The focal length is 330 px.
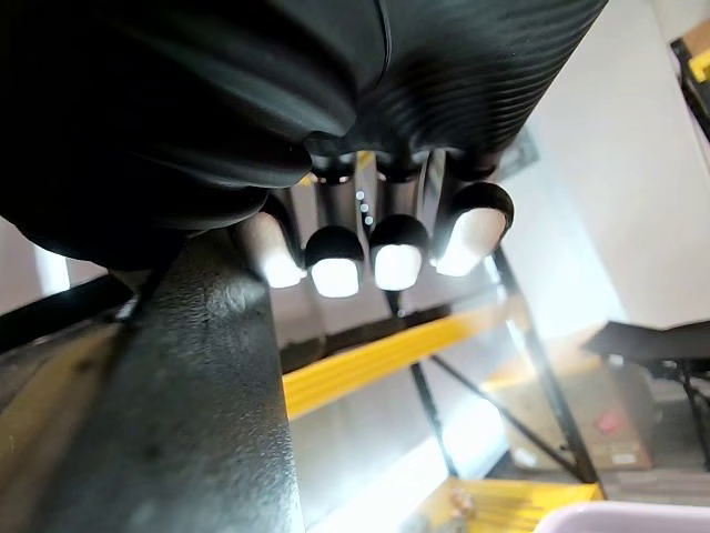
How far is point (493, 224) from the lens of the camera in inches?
3.84

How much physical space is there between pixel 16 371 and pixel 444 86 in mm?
103

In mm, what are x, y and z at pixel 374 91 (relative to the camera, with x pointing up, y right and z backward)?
(39, 5, -69)

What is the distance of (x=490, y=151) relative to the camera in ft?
0.285

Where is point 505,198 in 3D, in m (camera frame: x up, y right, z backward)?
(0.024, 0.044, -0.095)

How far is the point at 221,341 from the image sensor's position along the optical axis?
0.082 metres

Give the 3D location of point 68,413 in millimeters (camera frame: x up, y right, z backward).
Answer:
(-24, -52, -62)

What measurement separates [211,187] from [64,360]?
4.5 cm

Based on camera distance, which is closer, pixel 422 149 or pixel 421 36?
pixel 421 36

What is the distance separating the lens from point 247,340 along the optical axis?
0.295 ft

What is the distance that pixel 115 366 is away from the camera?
67 mm

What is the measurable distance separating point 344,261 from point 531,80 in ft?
0.207

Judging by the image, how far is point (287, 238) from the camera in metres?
0.102

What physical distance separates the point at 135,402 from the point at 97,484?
1.5 centimetres

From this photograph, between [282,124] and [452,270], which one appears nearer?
[282,124]

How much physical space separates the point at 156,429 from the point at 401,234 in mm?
83

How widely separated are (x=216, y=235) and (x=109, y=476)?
56 millimetres

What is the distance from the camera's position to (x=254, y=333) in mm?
93

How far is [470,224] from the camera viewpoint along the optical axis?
9.9 centimetres

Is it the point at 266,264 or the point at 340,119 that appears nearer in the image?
the point at 340,119

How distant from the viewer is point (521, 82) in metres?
0.066
